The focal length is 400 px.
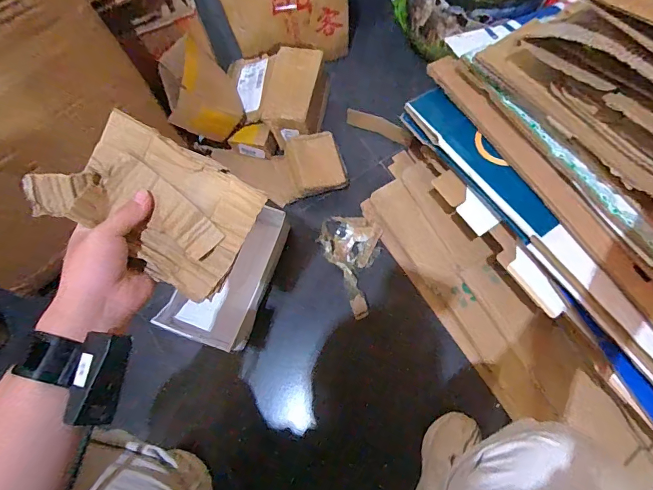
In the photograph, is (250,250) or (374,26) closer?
(250,250)

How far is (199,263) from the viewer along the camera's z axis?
419 mm

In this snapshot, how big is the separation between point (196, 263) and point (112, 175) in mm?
113

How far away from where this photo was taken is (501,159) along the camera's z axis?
26.78 inches

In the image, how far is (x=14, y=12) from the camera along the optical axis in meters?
0.69

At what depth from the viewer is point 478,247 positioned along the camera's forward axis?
30.91 inches

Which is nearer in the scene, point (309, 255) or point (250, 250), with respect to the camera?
point (250, 250)

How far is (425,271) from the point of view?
82.0 cm

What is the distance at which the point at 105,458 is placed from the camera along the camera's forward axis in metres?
0.39

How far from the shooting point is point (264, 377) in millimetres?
822

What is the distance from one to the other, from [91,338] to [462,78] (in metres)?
0.68

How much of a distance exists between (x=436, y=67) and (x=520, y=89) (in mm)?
173

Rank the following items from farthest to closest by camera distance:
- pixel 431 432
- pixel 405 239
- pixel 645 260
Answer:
pixel 405 239
pixel 431 432
pixel 645 260

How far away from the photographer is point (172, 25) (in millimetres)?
958

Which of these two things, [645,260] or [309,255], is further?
[309,255]

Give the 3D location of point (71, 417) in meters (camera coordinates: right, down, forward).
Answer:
(-0.195, 0.133, 0.317)

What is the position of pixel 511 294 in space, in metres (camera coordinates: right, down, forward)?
(0.356, 0.094, 0.741)

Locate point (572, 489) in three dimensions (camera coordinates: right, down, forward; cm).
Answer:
(19.4, 19.2, 29.5)

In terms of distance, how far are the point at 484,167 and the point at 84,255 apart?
0.62 metres

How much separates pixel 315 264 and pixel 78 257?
528 mm

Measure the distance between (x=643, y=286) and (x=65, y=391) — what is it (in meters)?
0.70

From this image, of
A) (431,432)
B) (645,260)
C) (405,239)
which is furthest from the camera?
(405,239)

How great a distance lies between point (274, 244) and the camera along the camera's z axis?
0.78m
